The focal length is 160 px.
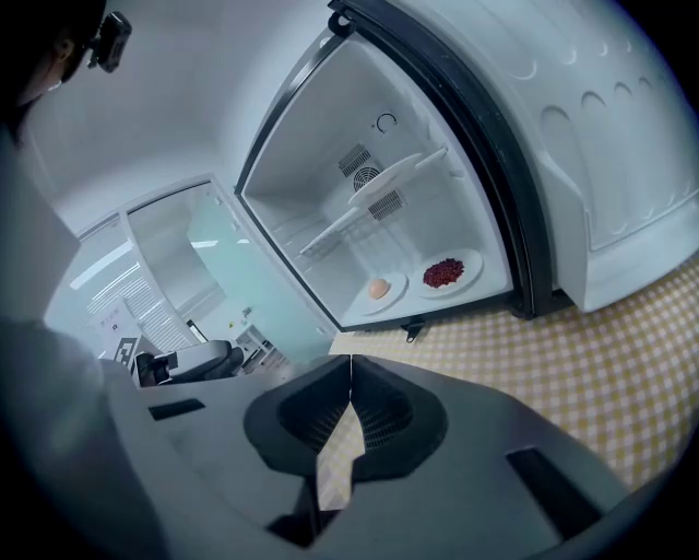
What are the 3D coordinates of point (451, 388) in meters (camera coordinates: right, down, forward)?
(0.046, 0.051, 0.060)

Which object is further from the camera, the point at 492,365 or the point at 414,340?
the point at 414,340

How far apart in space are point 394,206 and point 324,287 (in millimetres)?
279

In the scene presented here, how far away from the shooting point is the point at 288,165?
32.4 centimetres

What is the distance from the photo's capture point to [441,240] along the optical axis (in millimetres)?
386

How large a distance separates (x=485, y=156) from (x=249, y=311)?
249.9 centimetres

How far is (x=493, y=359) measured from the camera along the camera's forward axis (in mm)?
177

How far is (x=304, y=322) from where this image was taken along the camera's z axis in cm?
175.8

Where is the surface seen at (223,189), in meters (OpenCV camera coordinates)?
(-1.340, -0.914, 1.358)

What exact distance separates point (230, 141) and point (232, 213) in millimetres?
766

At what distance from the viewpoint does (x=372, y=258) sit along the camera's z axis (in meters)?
0.521

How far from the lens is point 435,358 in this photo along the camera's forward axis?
24.9cm

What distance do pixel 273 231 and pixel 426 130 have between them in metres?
0.369

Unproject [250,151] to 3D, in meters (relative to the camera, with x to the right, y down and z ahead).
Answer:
(-0.194, -0.242, 0.244)

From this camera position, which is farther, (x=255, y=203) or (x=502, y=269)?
(x=255, y=203)

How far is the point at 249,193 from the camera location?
327 millimetres

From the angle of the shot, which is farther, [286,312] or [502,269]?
[286,312]

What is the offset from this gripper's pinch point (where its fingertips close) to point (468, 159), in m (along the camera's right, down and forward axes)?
(0.140, -0.187, 0.035)

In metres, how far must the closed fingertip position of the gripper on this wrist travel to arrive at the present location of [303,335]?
1.980

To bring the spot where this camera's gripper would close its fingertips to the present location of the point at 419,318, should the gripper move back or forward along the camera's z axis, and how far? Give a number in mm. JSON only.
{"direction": "forward", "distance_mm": 194}

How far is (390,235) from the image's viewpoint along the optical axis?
1.489 feet

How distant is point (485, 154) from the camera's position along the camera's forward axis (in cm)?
10.7

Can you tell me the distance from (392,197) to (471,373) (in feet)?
1.332

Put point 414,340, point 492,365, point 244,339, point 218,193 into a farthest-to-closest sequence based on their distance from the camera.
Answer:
1. point 244,339
2. point 218,193
3. point 414,340
4. point 492,365

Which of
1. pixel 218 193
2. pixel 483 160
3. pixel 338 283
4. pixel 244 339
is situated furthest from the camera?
pixel 244 339

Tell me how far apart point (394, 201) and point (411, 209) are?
47 mm

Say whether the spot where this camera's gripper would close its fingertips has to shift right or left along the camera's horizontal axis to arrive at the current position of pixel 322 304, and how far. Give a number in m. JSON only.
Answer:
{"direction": "left", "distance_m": 0.065}
